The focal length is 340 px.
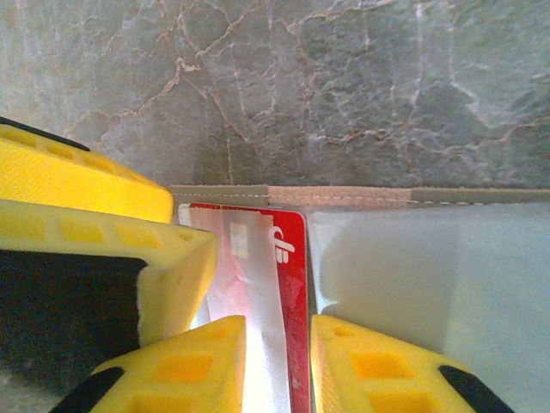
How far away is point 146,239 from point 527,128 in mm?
81

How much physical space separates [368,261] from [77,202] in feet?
0.307

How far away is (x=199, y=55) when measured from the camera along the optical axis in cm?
11.7

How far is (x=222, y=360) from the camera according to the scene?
0.220ft

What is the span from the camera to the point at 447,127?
71 millimetres

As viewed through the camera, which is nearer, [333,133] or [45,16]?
[333,133]

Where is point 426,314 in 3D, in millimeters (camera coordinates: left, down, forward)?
(-33, 25, 75)

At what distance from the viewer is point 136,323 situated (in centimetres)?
6.7

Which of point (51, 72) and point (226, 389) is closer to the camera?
point (226, 389)

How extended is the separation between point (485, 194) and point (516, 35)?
0.098ft

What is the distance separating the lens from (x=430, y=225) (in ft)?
0.241

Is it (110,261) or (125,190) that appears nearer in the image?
(110,261)

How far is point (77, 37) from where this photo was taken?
0.178m

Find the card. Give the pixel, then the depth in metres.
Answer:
(292,250), 0.096 metres

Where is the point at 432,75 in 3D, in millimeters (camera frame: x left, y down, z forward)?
(-33, -27, 71)

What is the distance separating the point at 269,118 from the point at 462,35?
0.053 meters

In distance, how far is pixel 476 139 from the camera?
67 mm

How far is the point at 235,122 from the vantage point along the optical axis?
0.366 ft

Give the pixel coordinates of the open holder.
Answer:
(362, 195)
